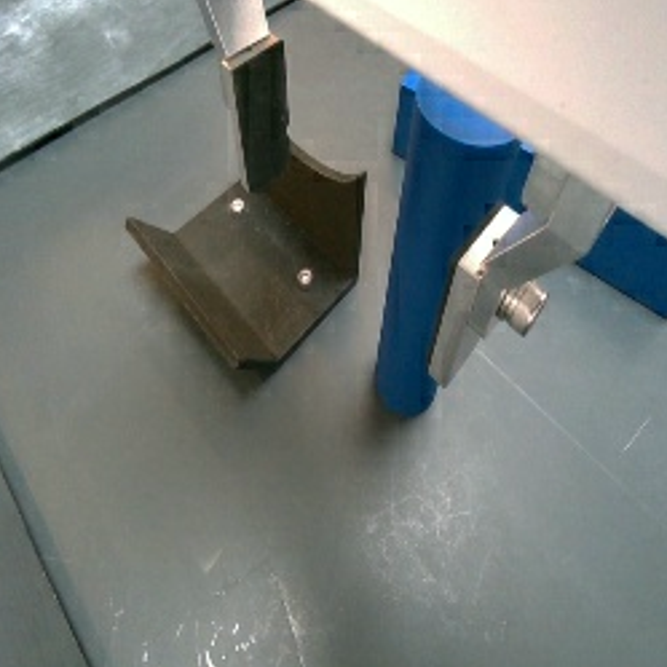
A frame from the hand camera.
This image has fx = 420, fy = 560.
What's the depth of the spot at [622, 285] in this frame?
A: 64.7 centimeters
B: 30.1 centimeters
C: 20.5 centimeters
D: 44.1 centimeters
B: 30.1 centimeters
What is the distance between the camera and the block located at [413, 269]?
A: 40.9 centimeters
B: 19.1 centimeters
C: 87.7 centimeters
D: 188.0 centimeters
B: 19.1 centimeters
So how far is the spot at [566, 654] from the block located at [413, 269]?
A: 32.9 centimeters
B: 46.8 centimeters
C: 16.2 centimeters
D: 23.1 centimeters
C: 16.2 centimeters
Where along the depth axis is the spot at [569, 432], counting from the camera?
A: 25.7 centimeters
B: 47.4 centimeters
A: 25.7 centimeters
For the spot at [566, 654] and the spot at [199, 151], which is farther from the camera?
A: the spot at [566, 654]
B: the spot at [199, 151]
B: the spot at [199, 151]
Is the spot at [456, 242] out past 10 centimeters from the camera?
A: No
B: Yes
B: Yes
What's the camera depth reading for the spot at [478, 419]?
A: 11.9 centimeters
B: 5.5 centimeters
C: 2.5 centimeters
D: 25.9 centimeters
D: 25.9 centimeters
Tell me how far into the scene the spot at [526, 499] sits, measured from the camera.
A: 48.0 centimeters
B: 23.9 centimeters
B: 23.9 centimeters
